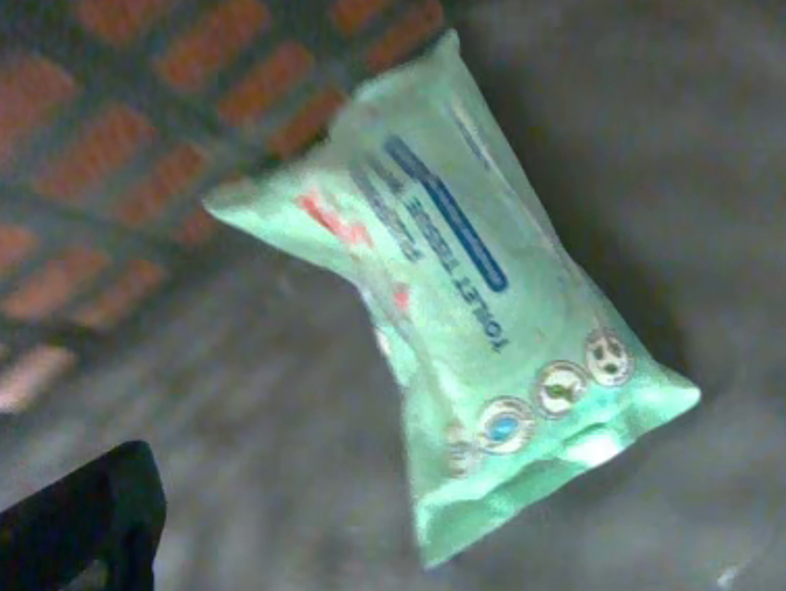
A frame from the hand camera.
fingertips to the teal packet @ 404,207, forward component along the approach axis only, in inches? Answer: Approx. 3.2 in.
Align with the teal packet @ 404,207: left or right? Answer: Left.
